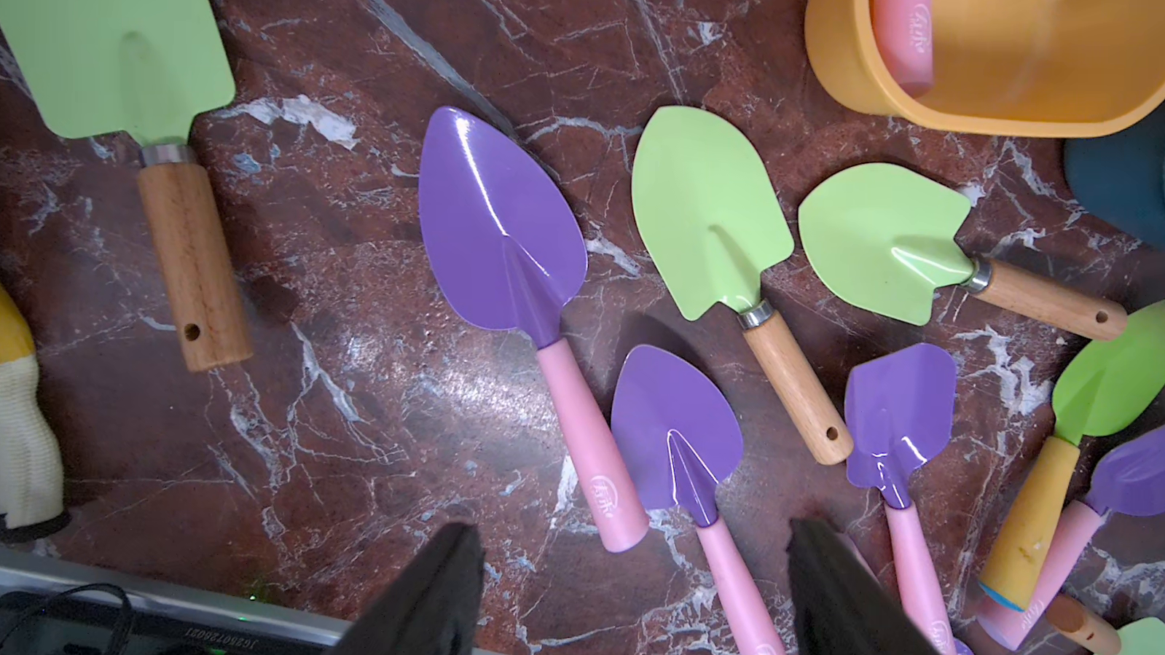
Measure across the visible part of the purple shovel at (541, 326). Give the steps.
Real span ≈ 21.0 cm
Edge pixels: (440, 109), (640, 538)
Apparent span = sqrt((640 - 440)^2 + (538 - 109)^2) = 473 px
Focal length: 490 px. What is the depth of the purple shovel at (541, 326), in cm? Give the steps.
Distance = focal length * real span / apparent span = 490 * 21.0 / 473 = 21.8 cm
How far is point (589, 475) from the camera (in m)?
0.240
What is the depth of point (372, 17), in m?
0.215
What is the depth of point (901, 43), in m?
0.220
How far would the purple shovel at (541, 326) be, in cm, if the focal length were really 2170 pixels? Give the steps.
Distance = focal length * real span / apparent span = 2170 * 21.0 / 473 = 96.3 cm
